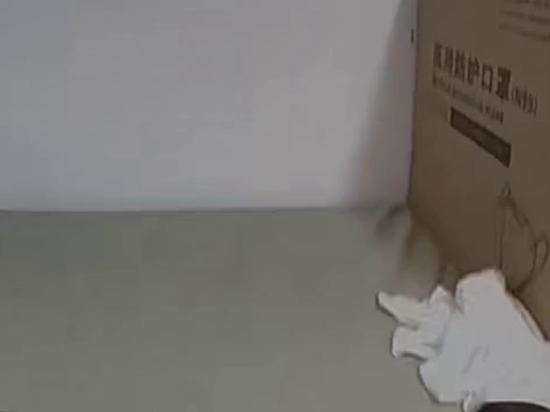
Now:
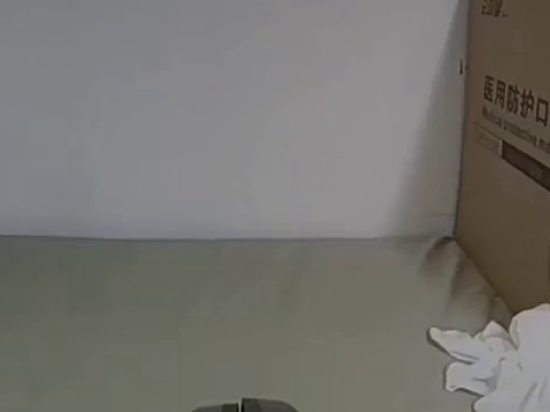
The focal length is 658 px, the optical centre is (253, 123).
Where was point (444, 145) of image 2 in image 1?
[395, 113]
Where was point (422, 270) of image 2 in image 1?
[374, 237]
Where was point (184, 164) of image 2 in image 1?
[138, 136]
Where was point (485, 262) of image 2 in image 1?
[437, 228]
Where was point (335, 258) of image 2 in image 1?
[287, 226]
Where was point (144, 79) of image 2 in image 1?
[96, 52]
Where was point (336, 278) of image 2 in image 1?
[288, 245]
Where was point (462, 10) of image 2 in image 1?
out of view
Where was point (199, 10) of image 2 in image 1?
out of view
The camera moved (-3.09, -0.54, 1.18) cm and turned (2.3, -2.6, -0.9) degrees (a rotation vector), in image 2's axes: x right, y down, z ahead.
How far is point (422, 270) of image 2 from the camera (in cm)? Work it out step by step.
Same point in image 1: (374, 237)
Lens distortion: too large to triangulate
Depth by eye ≈ 102.2 cm
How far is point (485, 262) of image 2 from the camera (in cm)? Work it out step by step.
Same point in image 1: (437, 228)
Lens distortion: too large to triangulate
Depth by eye ≈ 101.4 cm
